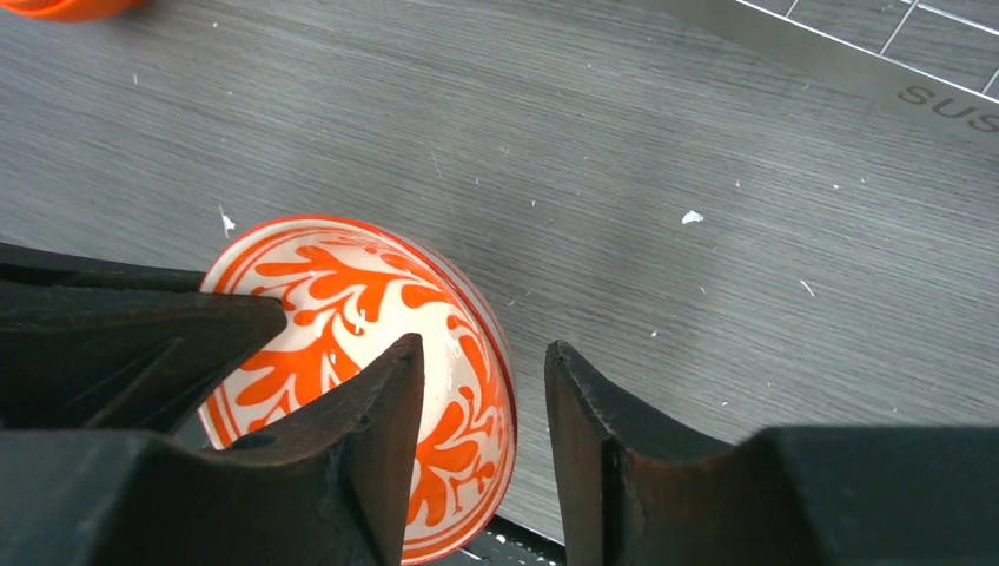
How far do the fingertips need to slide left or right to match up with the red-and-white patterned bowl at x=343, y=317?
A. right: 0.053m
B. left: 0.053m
B

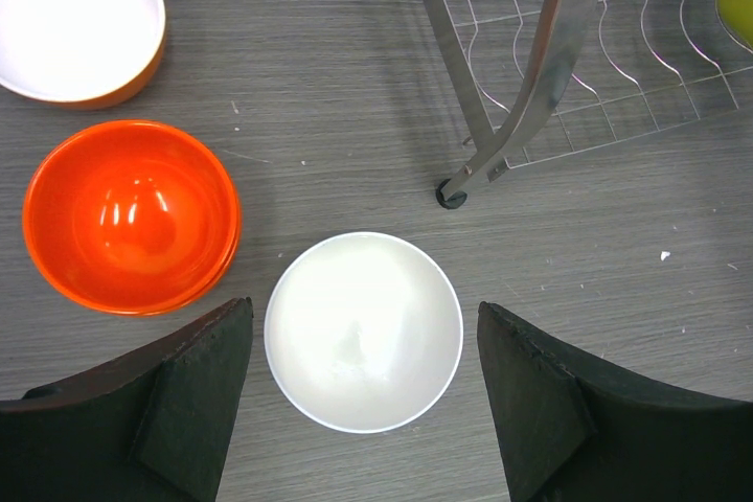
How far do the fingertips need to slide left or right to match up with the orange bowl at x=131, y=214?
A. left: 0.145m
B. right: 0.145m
A

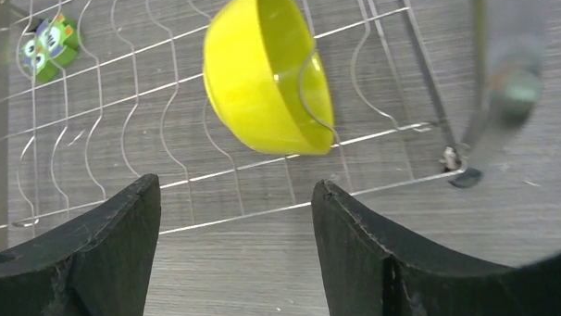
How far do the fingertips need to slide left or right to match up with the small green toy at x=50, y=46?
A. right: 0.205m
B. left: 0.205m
B

